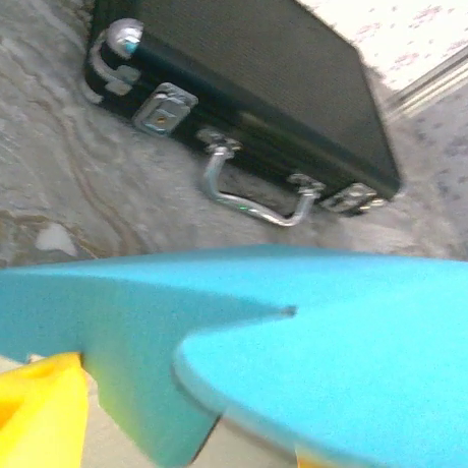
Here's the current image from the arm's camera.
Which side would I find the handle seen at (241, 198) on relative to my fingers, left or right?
I'm going with right.
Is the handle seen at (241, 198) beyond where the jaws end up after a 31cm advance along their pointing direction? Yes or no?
no
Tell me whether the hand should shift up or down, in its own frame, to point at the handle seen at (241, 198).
You'd move down.
